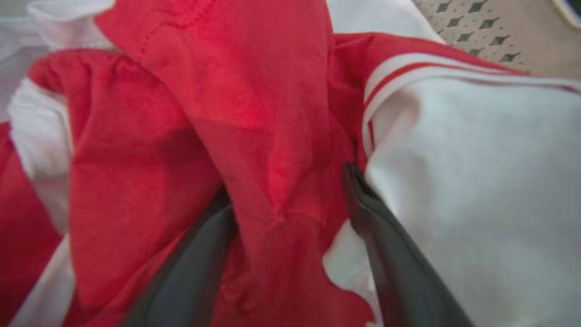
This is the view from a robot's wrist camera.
Estimate the true distance between pixel (401, 278) and pixel (418, 305). Answer in centimetres.

1.0 centimetres

Distance, pixel (389, 17) to pixel (429, 305), in centimetres?

18.0 centimetres

the depth at pixel (389, 17), in centimetres?

16.2 centimetres

Less than 6 centimetres from the camera: is that where pixel (398, 281) is? True or false?

false

Which object has the greater depth, pixel (508, 60) or pixel (418, 305)?

pixel (508, 60)

quick check: pixel (519, 29) or pixel (401, 278) closer to cam?

pixel (401, 278)

I'd like the distance from the camera to pixel (429, 305). Answer in centimetres.

7.2 centimetres

how far away is pixel (398, 281) from pixel (519, 29)
Answer in centimetres.

16.4 centimetres

